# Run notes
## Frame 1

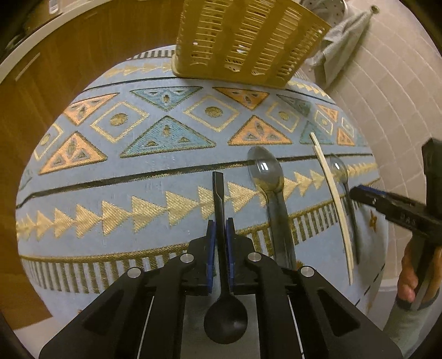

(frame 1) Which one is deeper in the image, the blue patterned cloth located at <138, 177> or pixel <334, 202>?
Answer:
pixel <334, 202>
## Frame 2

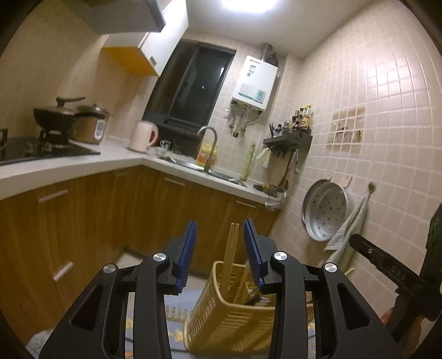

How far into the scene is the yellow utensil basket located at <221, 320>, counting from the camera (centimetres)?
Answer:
13.6 cm
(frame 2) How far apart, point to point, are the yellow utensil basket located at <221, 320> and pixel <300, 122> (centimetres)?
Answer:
124.4 cm
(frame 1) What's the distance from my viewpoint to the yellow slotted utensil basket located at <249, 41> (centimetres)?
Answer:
14.9 cm
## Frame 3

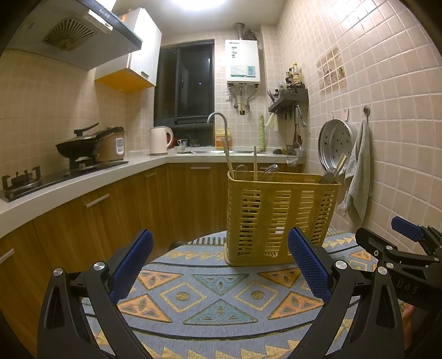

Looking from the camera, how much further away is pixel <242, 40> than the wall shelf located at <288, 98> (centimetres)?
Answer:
34.0 cm
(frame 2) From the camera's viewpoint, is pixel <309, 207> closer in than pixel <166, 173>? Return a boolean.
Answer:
true
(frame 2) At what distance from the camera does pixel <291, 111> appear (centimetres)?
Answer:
145.8 cm
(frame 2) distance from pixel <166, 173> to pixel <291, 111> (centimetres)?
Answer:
128.6 cm
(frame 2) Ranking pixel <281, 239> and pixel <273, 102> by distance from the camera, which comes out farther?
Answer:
pixel <273, 102>
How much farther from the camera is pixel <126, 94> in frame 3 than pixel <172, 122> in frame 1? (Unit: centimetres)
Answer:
124.2 cm
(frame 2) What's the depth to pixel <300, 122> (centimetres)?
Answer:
107.4 cm
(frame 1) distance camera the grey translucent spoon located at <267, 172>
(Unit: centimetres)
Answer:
16.2 cm
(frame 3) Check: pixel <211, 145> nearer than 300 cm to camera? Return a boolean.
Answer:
true
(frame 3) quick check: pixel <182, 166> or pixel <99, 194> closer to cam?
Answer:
pixel <99, 194>
